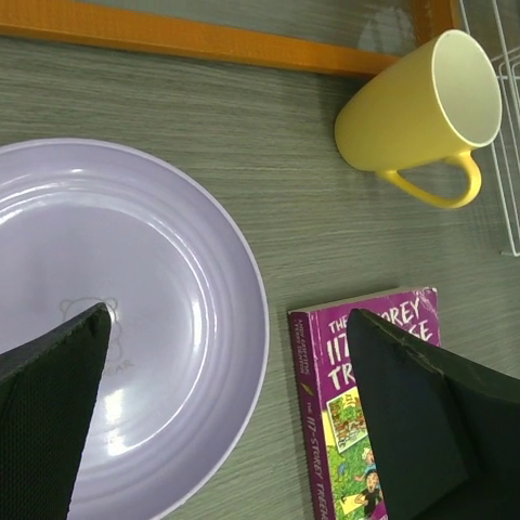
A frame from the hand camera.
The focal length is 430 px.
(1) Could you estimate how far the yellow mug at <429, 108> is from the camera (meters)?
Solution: 0.271
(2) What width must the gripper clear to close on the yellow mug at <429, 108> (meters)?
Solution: 0.095
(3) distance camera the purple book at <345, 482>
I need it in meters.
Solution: 0.299
